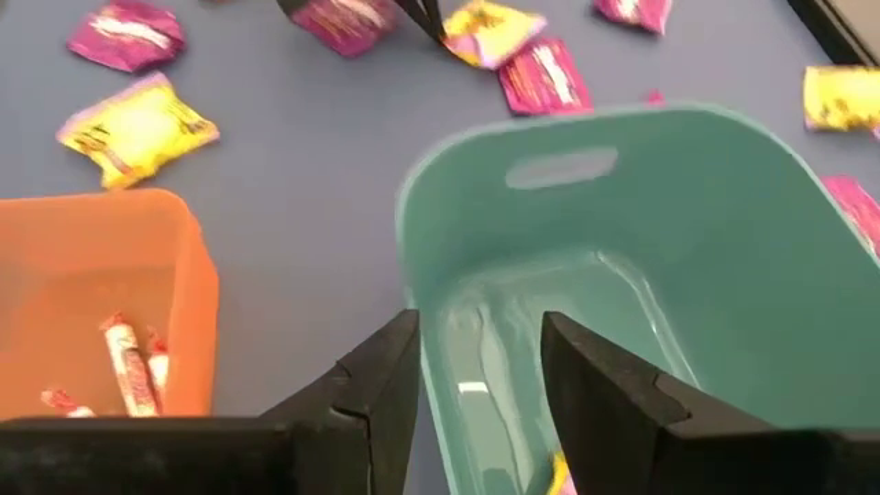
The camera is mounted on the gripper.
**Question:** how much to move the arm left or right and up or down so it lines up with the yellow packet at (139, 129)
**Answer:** left by 21.1 cm and up by 2.7 cm

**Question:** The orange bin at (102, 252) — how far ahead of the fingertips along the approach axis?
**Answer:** 13.4 cm

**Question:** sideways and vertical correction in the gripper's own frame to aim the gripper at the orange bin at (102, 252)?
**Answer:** left by 20.2 cm and down by 3.3 cm

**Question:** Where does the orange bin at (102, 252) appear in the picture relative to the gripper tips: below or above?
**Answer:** above

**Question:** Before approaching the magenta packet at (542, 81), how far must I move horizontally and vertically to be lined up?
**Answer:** right by 6.9 cm and up by 5.6 cm

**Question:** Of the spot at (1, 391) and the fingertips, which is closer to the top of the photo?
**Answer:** the fingertips

